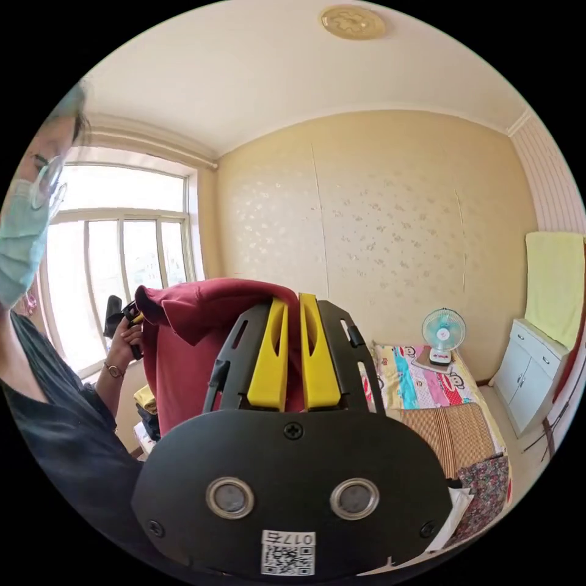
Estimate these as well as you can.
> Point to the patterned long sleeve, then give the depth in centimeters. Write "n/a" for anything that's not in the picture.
n/a
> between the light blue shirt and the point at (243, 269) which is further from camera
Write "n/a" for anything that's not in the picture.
n/a
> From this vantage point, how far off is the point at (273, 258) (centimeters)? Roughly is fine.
approximately 189 cm
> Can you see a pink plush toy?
no
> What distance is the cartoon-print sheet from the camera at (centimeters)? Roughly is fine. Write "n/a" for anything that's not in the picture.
approximately 122 cm
